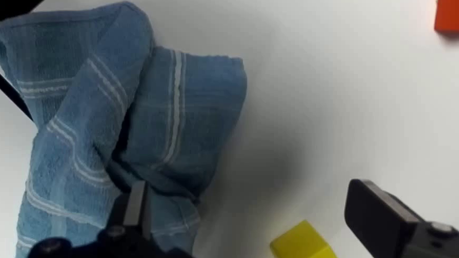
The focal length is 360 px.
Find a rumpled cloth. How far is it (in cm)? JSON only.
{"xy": [81, 141], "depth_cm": 24.5}
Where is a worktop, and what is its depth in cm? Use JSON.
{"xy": [350, 107], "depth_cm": 35.9}
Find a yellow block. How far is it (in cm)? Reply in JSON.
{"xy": [303, 249], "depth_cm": 36.1}
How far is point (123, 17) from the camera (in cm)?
26.7
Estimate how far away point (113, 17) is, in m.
0.281
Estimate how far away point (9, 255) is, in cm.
35.9
